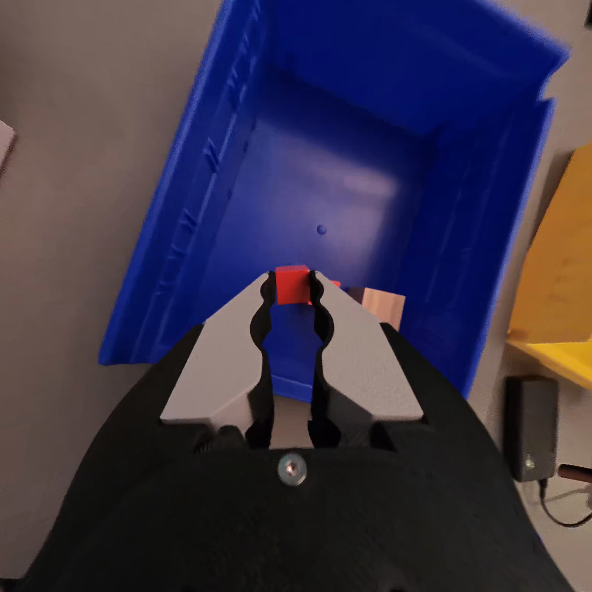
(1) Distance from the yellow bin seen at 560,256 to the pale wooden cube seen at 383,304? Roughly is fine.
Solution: A straight line from the pale wooden cube seen at 383,304 to the yellow bin seen at 560,256 would be 236 mm long.
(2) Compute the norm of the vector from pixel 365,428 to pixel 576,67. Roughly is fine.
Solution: Straight-line distance, pixel 365,428 to pixel 576,67: 544 mm.
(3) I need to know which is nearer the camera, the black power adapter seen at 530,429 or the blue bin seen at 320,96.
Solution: Looking at the black power adapter seen at 530,429 and the blue bin seen at 320,96, what sits nearer the lens is the blue bin.
